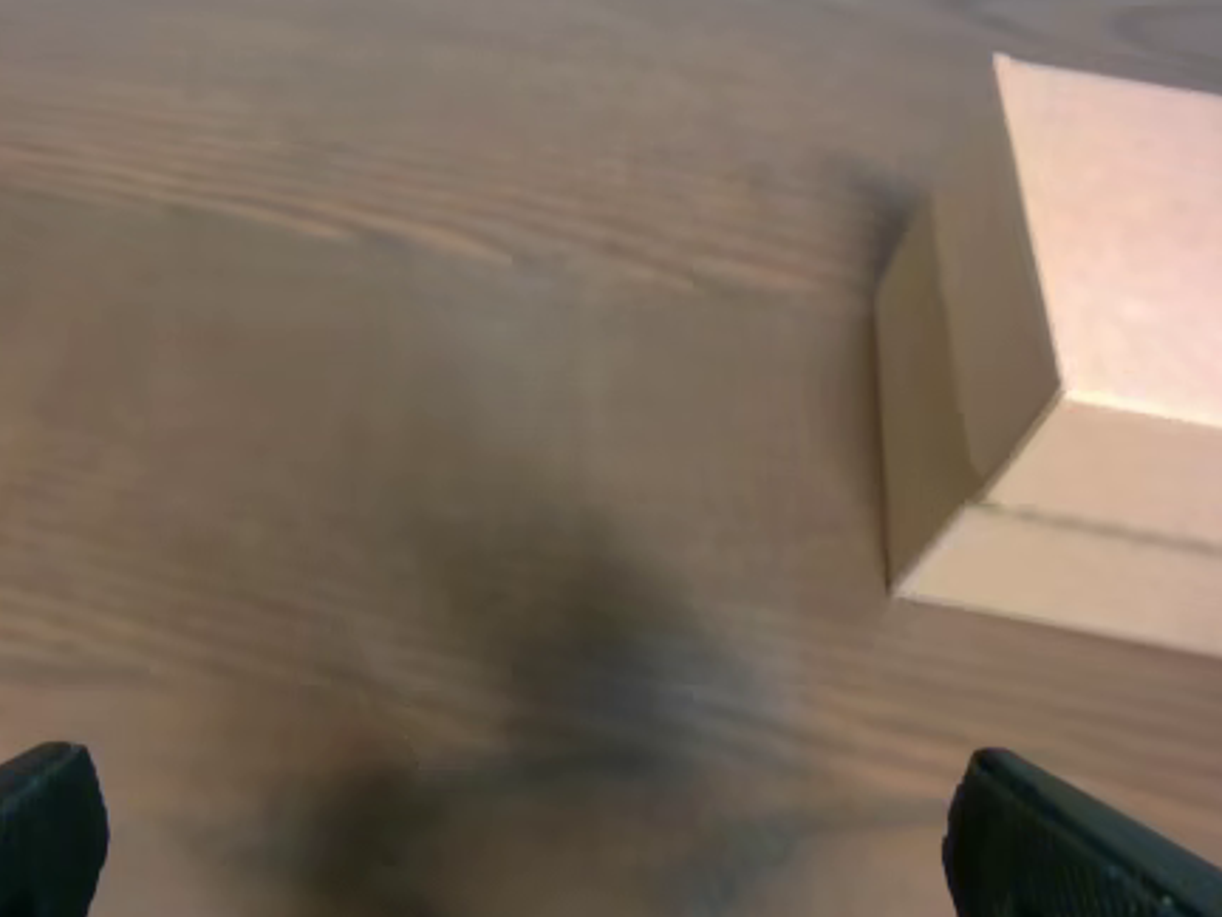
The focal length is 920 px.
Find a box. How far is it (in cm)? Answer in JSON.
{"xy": [1149, 290], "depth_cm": 21.2}
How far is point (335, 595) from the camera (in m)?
0.270
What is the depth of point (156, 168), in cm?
36.8
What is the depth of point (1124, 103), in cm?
25.6
